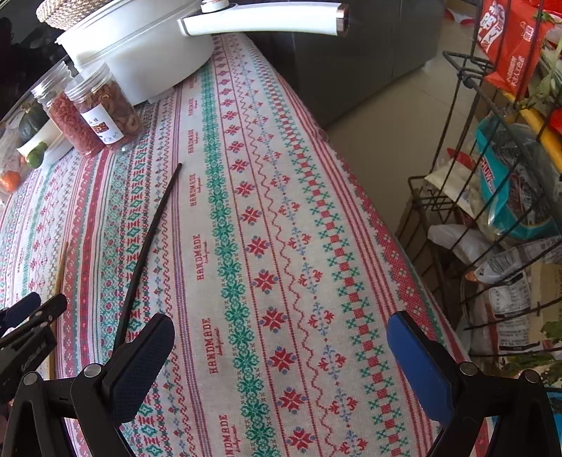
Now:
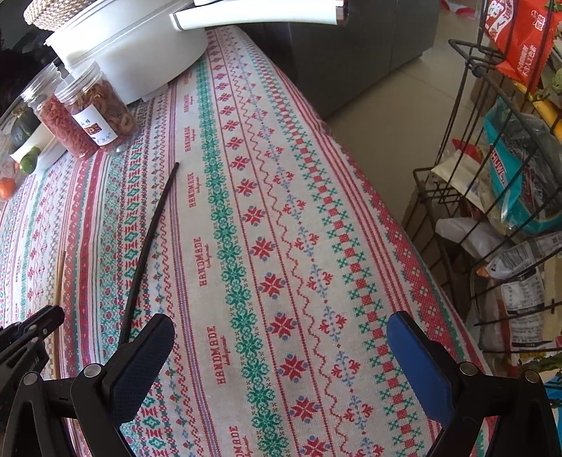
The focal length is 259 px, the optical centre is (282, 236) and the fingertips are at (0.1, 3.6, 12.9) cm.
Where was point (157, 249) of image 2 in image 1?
[158, 244]
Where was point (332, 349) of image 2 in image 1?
[320, 343]
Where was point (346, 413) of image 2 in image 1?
[331, 405]
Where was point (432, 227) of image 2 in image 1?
[425, 234]
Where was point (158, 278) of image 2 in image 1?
[158, 271]
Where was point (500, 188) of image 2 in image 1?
[488, 194]
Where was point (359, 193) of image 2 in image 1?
[351, 197]
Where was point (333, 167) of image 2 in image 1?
[327, 172]
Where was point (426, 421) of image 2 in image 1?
[410, 417]
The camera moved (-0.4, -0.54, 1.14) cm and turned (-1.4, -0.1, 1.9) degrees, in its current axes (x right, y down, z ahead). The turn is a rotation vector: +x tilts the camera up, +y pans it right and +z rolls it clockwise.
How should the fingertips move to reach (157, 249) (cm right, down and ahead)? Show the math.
In image 1: (158, 244)
Lens distortion: small
Without the rotation = (158, 244) rotated by (1.4, 0.1, -1.9) degrees = (159, 242)
Shift in y = 242 - 249 = -7 px, too small to triangulate
Depth ≈ 20.2 cm
Right of the camera ≈ -10.6 cm
Down from the camera ≈ 1.1 cm
From the fingertips = (right, down, depth) - fingertips = (-10.6, 1.1, 20.2) - (0.1, 3.6, 12.9) = (-10.7, -2.5, 7.3) cm
Would the fingertips close on that exact spot? no
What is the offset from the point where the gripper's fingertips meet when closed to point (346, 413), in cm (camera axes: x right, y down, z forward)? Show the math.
In image 1: (331, 405)
Lens distortion: too large to triangulate
Depth ≈ 12.8 cm
Right of the camera ≈ 4.0 cm
Down from the camera ≈ 10.8 cm
From the fingertips = (right, down, depth) - fingertips = (4.0, 10.8, 12.8) - (0.1, 3.6, 12.9) = (3.9, 7.2, -0.1) cm
Would the fingertips close on that exact spot? no
